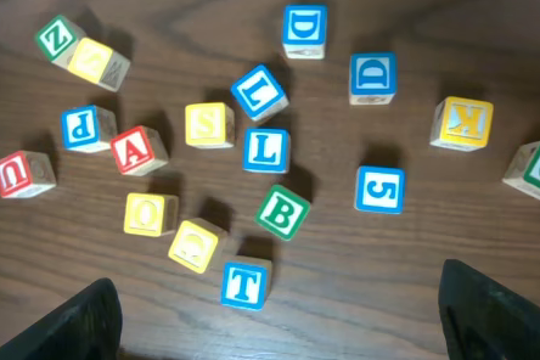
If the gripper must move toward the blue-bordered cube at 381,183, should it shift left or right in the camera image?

right

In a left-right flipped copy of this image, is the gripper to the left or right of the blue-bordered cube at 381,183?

right

